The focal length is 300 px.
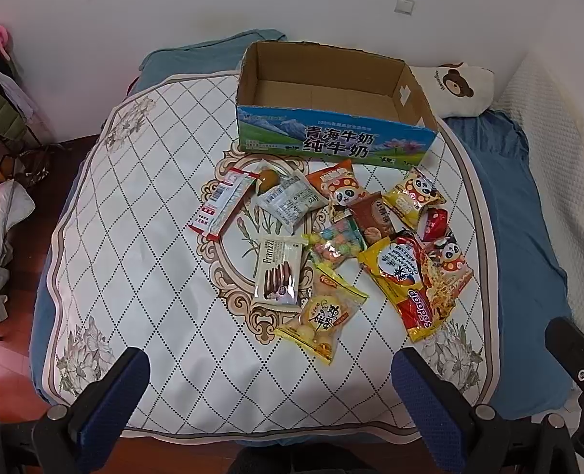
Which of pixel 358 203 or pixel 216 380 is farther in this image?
pixel 358 203

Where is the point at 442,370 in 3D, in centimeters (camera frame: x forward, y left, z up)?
(39.1, -24.3, -20.3)

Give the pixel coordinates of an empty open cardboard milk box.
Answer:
[330, 95]

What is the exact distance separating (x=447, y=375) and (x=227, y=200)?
45.5cm

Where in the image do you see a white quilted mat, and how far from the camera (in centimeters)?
(150, 263), 41.6 centimeters

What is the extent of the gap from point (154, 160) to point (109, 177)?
3.88 inches

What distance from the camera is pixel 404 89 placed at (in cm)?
55.6

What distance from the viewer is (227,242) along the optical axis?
1.479ft

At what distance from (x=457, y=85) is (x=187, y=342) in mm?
1434

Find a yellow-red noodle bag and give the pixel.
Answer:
(412, 283)

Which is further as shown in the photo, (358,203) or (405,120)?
(405,120)

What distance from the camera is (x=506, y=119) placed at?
1.15 metres

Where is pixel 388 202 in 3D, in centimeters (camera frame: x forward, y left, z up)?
(48.7, -16.5, 6.1)

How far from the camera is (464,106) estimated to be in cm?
110.0

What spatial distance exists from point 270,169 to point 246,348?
0.30 meters

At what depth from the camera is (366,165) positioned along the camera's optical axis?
0.52 meters

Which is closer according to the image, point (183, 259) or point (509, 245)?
point (183, 259)

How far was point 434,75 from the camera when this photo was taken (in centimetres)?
111.6

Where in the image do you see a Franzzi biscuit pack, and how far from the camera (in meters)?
(278, 273), 0.422 meters

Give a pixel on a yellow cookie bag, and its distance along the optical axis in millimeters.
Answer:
(325, 315), 394 millimeters

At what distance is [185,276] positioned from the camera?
421 mm

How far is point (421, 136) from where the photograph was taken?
0.44 metres
